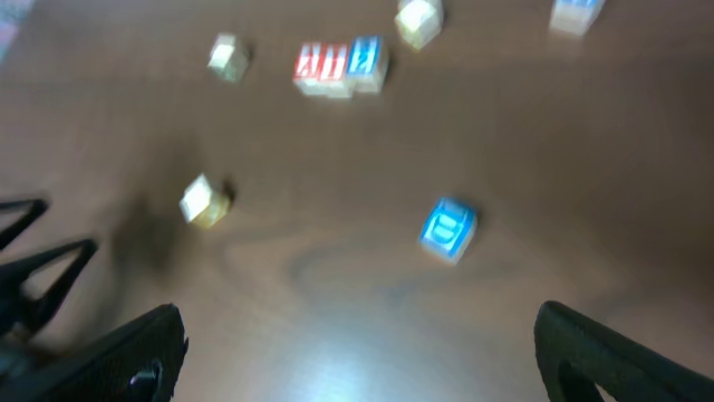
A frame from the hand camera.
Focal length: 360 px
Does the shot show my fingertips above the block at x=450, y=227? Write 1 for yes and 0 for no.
0.

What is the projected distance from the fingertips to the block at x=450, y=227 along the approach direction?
Roughly 6.4 in.

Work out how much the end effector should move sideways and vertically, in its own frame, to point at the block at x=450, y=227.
Right 2.8 in, down 2.3 in.

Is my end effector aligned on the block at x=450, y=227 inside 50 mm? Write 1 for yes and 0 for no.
0

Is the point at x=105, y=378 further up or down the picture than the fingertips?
Down.

